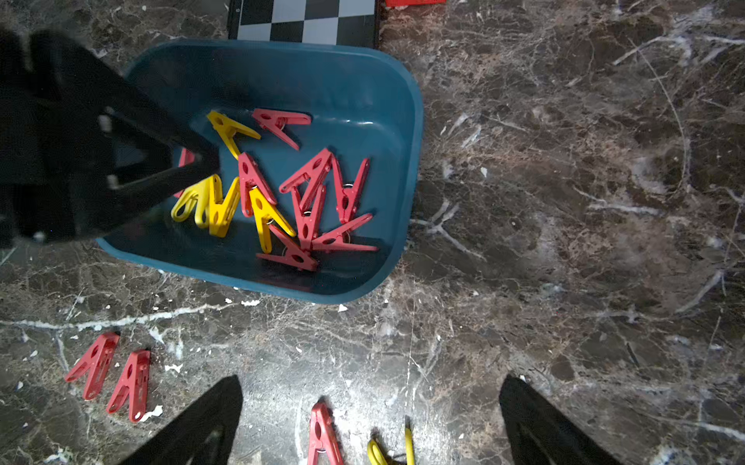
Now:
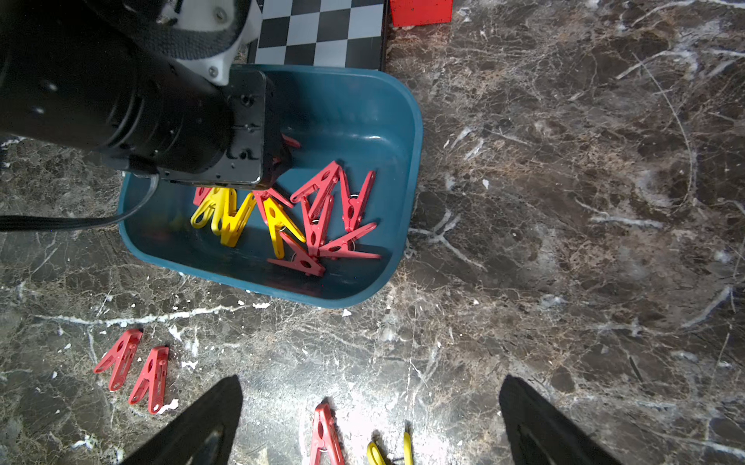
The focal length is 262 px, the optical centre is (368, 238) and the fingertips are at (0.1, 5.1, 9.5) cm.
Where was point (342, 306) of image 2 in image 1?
[339, 301]
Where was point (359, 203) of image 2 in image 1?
[353, 193]
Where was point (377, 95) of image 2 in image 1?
[372, 76]
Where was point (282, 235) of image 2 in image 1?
[271, 228]
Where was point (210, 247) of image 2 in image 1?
[192, 241]
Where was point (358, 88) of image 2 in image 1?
[351, 69]
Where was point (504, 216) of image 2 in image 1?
[503, 204]
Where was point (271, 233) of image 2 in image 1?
[257, 226]
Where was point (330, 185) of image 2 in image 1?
[322, 174]
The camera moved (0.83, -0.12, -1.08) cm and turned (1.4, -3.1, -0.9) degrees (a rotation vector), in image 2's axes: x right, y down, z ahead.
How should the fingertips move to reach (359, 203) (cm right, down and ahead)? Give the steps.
Same point in image 1: (353, 193)
Lens distortion: small
With the camera's turn undone = (353, 193) rotated by (-1.4, 3.1, 0.9) degrees = (368, 200)
Parallax in x = 368 - 359 = 9 px, too small to triangulate
Estimated depth ≈ 23.7 cm
Right of the camera ≈ -0.8 cm
Down from the camera ≈ -3.0 cm
Offset = (right, down, depth) - fingertips = (-0.8, -3.0, 23.7) - (0.1, 5.1, 9.5) = (-0.9, -8.1, 14.2) cm
If I closed now, would that point be between the fingertips? no
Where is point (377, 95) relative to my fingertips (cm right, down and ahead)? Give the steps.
Same point in image 1: (372, 76)
Lens distortion: small
With the camera's turn undone = (372, 76) rotated by (-1.4, 3.1, 0.9) degrees = (389, 85)
Parallax in x = 389 - 377 = 12 px
Pixels from centre = 389 - 368 = 21 px
Depth = (focal length * move right - pixels from centre * move ahead) / parallax = (262 * 0.83 - 21 * (-1.08)) / 12 = (217.46 - (-22.68)) / 12 = 240.14 / 12 = 20.0 cm
Right of the camera ≈ 0.7 cm
Down from the camera ≈ -10.2 cm
Offset = (right, down, depth) - fingertips = (0.7, -10.2, 20.0) - (0.1, 5.1, 9.5) = (0.6, -15.3, 10.5) cm
If I closed now, would that point be between the fingertips? no
